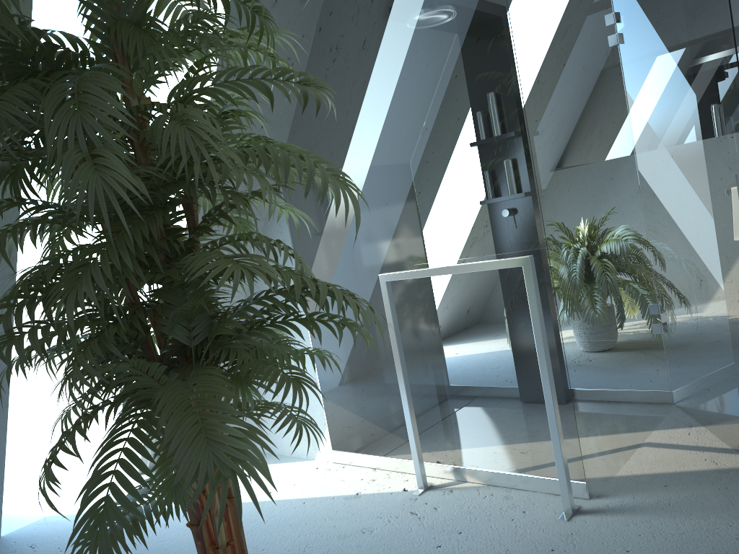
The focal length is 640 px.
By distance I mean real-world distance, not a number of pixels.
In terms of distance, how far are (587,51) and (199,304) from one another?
91.2 inches

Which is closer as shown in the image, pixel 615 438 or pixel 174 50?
pixel 174 50

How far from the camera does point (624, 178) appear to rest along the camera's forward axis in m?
2.89

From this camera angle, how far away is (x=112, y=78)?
3.69 ft

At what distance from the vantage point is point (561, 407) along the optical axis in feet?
7.17

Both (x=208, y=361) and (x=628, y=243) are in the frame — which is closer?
(x=208, y=361)

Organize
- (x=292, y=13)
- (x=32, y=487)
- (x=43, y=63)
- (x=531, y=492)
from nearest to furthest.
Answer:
(x=43, y=63) < (x=531, y=492) < (x=292, y=13) < (x=32, y=487)

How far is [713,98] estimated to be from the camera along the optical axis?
2021 mm

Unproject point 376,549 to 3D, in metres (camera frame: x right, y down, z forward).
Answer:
(0.02, 0.90, 2.11)

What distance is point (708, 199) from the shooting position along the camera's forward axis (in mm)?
2186

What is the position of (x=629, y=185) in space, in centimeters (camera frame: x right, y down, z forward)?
(117, -41, 288)

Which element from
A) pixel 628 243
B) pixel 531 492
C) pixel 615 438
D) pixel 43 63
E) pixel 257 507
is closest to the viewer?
pixel 257 507

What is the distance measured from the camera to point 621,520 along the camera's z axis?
200cm

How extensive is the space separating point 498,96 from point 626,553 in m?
1.46

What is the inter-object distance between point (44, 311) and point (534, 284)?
4.59 feet

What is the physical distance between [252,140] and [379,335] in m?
1.29

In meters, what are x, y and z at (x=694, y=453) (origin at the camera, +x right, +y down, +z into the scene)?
(1.21, 0.66, 2.38)

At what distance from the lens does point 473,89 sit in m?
2.19

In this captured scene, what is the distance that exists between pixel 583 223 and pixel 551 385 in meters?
1.25

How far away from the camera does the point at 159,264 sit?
1303 millimetres

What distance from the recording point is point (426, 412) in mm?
2572

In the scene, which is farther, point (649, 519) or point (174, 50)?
point (649, 519)

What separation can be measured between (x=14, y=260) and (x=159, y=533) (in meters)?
1.20
